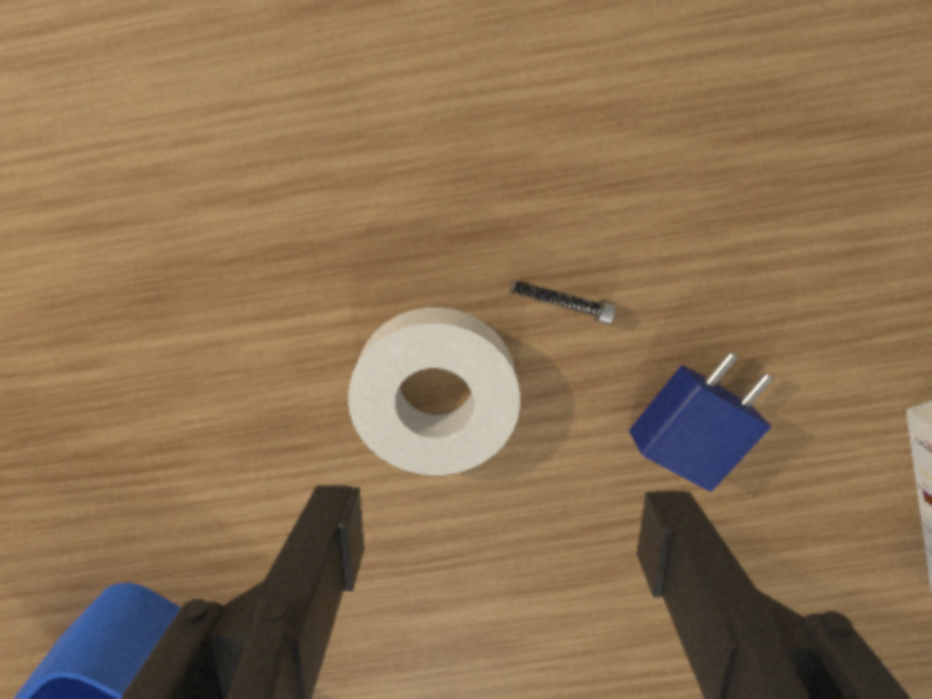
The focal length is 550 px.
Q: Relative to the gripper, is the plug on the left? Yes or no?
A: No
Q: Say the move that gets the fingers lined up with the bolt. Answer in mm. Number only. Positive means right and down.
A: (29, -34)
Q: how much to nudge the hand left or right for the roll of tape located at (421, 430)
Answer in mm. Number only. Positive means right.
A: -29
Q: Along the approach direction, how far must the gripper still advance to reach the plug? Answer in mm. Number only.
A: 77
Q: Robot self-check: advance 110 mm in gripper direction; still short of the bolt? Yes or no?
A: No
